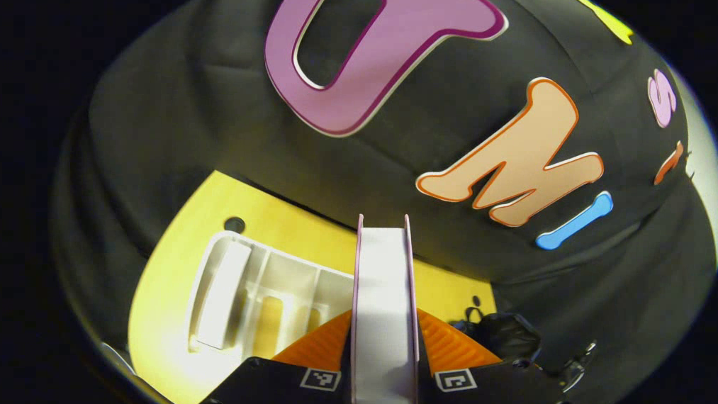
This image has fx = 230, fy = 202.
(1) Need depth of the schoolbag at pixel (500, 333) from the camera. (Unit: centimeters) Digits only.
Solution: 42
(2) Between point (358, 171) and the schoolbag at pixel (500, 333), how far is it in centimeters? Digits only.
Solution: 59
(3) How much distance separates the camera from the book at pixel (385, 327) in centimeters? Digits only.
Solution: 9
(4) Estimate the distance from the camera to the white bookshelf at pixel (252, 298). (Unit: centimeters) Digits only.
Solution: 39
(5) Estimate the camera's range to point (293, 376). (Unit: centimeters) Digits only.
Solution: 6
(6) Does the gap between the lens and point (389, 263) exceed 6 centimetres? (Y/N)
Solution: Y.
